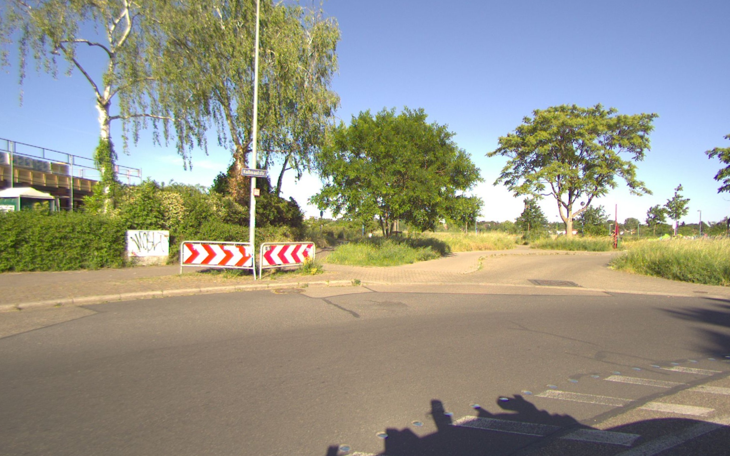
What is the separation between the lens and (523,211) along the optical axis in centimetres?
7821

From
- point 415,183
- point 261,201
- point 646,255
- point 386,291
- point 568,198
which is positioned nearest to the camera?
point 386,291

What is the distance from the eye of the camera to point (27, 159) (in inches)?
771

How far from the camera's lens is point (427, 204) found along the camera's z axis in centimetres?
1616

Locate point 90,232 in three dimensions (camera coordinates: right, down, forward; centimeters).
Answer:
(-793, 12, 1170)

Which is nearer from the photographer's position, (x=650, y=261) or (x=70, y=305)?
(x=70, y=305)

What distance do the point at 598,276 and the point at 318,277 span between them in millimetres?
9374

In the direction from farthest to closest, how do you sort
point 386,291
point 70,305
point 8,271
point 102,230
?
point 102,230 > point 8,271 > point 386,291 > point 70,305

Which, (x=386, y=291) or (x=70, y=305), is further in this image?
(x=386, y=291)

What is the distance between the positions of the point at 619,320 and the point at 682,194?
116 feet

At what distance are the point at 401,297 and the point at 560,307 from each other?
3010 mm

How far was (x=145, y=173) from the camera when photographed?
50.5ft

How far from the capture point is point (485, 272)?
13.5 m

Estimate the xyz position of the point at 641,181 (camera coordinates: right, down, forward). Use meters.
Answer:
(21.68, -3.51, 30.64)

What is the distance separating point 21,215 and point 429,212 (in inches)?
537

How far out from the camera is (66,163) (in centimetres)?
2225

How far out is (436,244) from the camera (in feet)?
65.3

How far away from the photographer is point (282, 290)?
891 cm

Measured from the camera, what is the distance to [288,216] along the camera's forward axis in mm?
23991

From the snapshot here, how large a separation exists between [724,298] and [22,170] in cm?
2631

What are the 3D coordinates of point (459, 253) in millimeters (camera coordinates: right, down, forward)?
(5110, 1315, 21225)

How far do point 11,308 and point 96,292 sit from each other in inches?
56.5

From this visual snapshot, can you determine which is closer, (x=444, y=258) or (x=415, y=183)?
(x=415, y=183)
